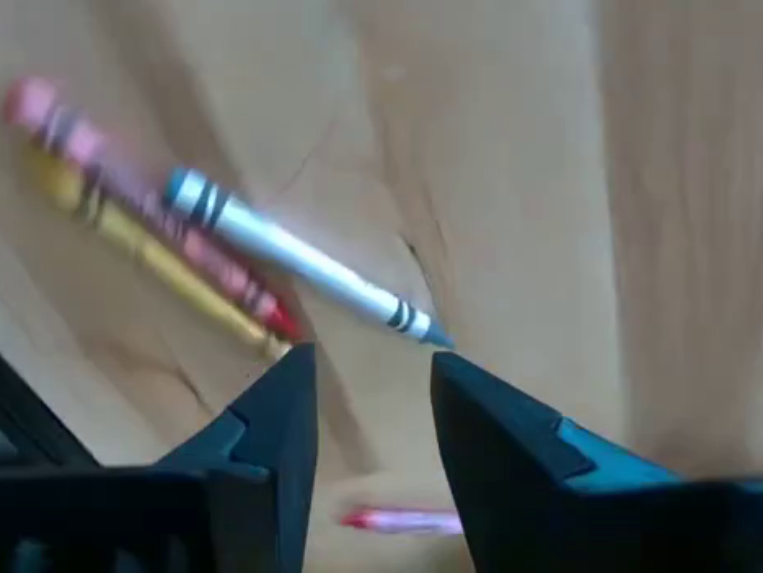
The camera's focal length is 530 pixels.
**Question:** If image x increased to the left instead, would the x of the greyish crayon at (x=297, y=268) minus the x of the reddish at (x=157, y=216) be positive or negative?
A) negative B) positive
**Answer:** A

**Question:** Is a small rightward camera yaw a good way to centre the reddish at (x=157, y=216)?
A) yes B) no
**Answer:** B

